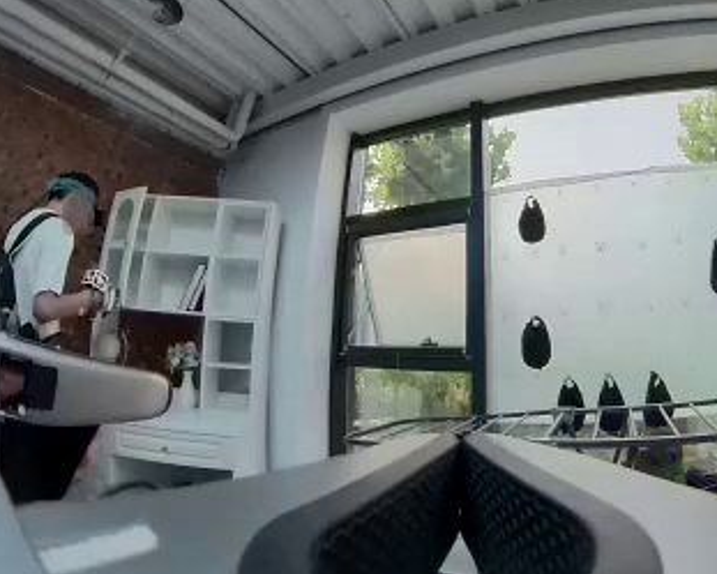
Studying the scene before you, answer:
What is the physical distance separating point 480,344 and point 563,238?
68.7 centimetres

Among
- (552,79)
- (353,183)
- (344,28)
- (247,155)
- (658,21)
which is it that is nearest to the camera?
(658,21)

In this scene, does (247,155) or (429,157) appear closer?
(429,157)

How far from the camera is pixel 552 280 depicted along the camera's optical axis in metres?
1.528

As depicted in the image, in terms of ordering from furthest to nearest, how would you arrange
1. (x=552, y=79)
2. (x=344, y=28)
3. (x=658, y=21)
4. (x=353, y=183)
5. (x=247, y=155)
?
(x=247, y=155), (x=353, y=183), (x=344, y=28), (x=552, y=79), (x=658, y=21)

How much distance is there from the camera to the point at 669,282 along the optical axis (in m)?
1.171

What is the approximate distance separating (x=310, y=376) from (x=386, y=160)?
4.778ft

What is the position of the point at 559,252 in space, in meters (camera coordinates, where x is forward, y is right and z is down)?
(1.525, 0.980, -0.169)

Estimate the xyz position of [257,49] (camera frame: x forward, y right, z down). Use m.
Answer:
(2.037, -0.730, -1.483)

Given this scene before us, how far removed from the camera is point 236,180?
8.957 feet

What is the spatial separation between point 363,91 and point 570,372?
2.033 metres

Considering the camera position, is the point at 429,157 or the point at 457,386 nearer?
the point at 457,386

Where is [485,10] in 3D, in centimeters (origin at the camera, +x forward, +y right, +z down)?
(147.8, 58.8, -150.2)

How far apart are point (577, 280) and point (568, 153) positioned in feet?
2.343

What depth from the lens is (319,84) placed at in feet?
7.092

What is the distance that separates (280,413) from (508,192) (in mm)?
1803

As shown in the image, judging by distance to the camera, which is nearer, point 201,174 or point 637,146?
point 637,146

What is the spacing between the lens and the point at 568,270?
1484 millimetres

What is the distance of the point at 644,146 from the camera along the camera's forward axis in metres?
1.298

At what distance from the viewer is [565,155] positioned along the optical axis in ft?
5.121

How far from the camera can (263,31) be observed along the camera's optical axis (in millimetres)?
1875

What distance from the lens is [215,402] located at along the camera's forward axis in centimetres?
198.1

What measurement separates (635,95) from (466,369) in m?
1.781
